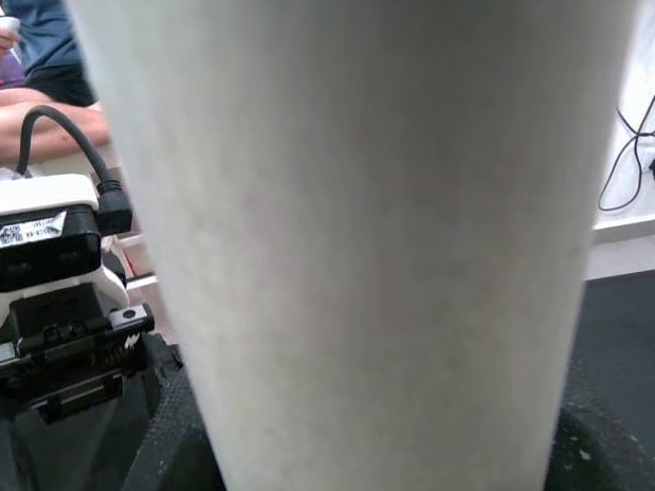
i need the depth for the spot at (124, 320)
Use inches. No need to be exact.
Around 8 in.
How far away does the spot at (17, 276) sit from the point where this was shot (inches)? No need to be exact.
Around 6 in.
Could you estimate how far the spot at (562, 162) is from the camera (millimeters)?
Around 42 mm.
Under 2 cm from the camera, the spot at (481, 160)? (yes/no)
No.
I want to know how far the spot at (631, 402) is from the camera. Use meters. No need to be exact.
Around 0.19 m.
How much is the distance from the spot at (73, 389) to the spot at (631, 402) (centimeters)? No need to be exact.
Around 25 cm.
